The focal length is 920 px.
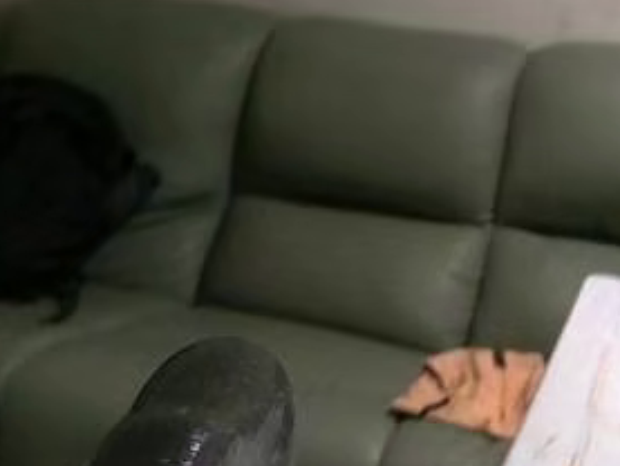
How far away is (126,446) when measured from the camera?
7.5 cm

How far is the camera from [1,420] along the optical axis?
1259 millimetres

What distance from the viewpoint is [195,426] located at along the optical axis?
76 mm

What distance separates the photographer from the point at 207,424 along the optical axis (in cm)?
7.7

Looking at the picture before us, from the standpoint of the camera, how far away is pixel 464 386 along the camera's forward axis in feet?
3.949

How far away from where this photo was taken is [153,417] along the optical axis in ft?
0.261

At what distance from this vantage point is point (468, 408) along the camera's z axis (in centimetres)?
115.2
